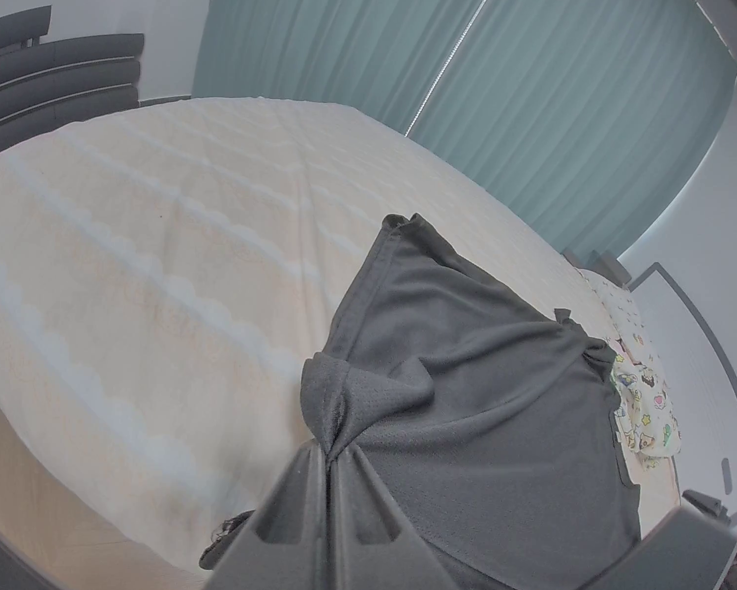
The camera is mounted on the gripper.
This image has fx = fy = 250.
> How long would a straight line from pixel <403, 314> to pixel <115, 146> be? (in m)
0.364 meters
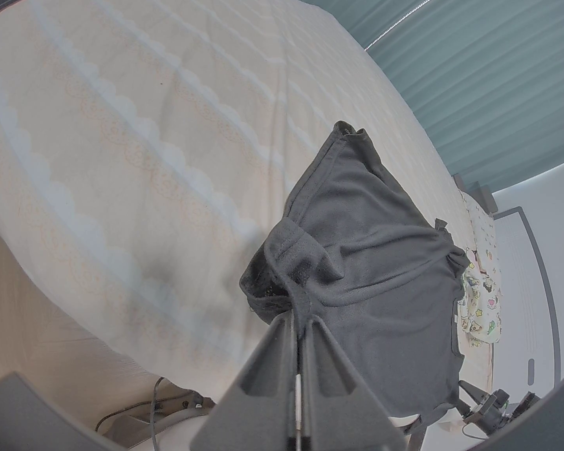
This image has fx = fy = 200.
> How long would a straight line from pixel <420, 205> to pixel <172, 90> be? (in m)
0.530 meters
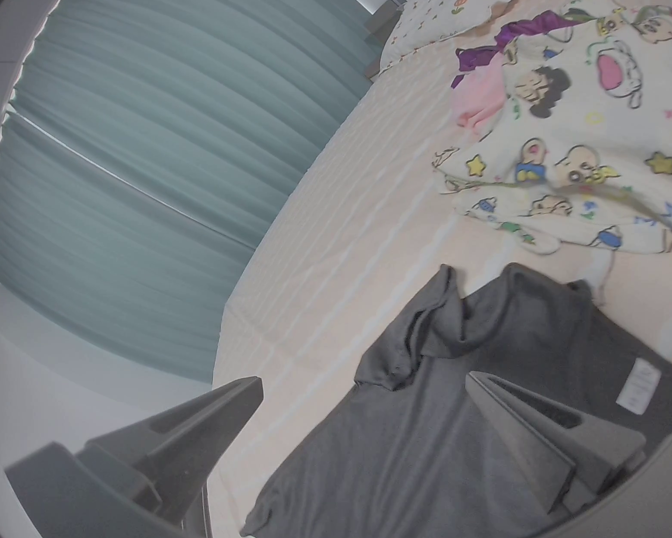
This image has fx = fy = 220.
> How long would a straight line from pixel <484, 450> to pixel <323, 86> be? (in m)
1.589 meters
